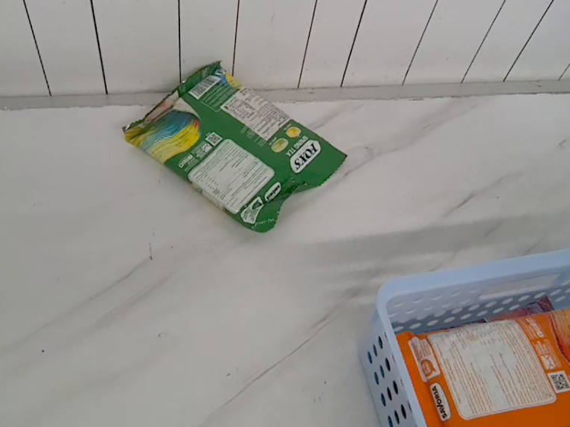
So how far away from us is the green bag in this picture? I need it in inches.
18.7
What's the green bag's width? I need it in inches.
6.1
